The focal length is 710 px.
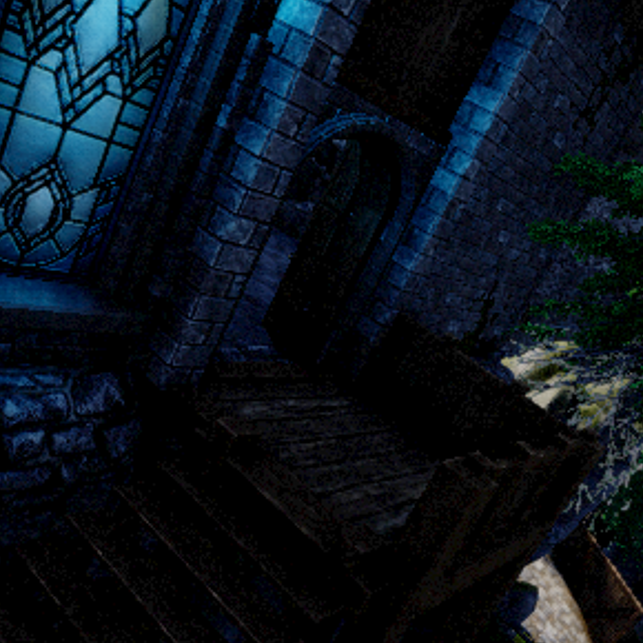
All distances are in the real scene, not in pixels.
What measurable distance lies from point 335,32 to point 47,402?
3652 millimetres

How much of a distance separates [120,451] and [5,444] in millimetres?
1118

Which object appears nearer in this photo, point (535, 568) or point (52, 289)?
point (52, 289)

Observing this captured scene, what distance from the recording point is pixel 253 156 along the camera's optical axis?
231 inches

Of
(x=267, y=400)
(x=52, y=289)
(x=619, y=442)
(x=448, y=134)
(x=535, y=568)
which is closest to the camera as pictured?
(x=52, y=289)

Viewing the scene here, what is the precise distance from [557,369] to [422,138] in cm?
871

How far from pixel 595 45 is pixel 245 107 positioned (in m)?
5.94

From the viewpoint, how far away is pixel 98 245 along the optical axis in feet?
19.1

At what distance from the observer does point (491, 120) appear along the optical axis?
7.94 metres

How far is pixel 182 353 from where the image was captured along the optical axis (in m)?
6.35

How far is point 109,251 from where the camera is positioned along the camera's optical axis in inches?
232

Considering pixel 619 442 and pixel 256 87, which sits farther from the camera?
pixel 619 442

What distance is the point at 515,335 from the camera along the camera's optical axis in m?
39.3

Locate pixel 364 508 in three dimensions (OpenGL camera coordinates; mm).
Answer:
(389, -1656, -6056)

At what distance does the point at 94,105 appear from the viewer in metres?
5.23

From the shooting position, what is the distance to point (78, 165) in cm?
538

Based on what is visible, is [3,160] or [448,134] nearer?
[3,160]

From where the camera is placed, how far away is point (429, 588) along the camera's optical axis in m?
5.02

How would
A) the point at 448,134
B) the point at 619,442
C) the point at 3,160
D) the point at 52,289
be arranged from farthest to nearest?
the point at 619,442 → the point at 448,134 → the point at 52,289 → the point at 3,160

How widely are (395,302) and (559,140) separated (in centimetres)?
392

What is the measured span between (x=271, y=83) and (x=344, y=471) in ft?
11.1

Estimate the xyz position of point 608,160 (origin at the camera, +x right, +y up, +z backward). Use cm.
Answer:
(485, 265, -1190)

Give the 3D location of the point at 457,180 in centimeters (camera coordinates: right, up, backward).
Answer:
(156, 155, -812)
